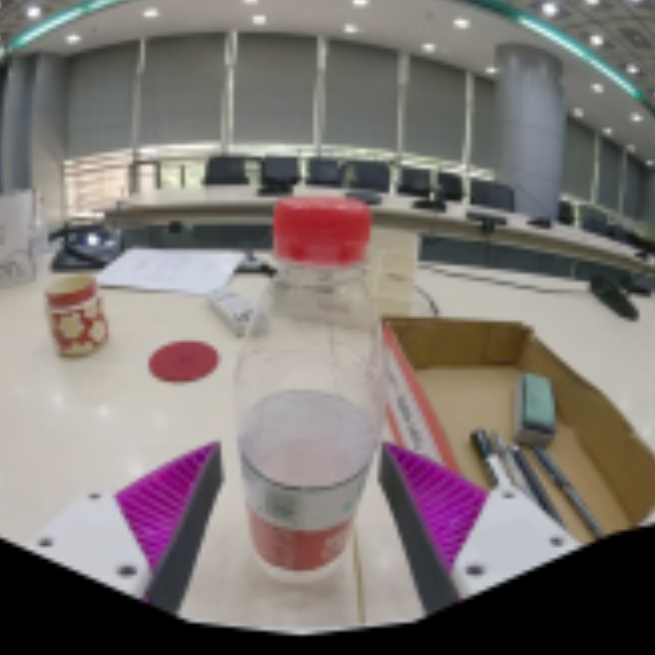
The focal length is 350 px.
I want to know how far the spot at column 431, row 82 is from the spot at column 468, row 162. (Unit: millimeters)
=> Looks like 1518 mm.
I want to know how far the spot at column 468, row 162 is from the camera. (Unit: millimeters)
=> It's about 5186 mm away.
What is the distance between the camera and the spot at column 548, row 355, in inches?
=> About 15.2 in.
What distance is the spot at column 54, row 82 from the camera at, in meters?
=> Approximately 2.706 m.
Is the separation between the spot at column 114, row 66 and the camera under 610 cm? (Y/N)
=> Y
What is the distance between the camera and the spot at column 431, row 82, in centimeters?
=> It's 446.8 cm away.
